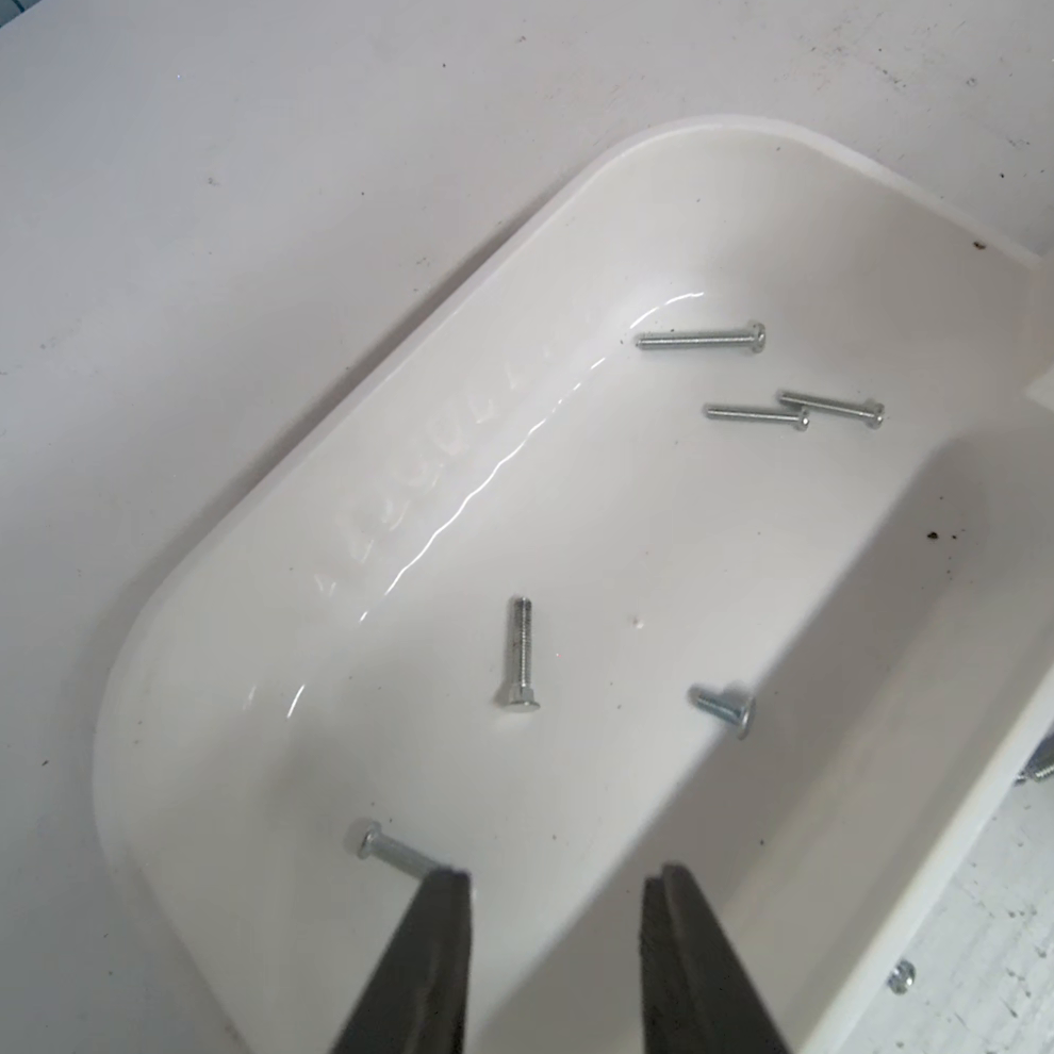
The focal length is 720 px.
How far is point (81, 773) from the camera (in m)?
0.23
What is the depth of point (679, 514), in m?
0.23
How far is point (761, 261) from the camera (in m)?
0.25
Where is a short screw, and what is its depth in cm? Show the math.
Pixel: (793, 418)
Edge pixels: (704, 406), (808, 420)
Span in the image = √((808 - 704)² + (420 - 406)²) = 105 px
Real span ≈ 3.5 cm
Depth = focal length × real span / span in the image = 720 × 3.5 / 105 = 24.0 cm
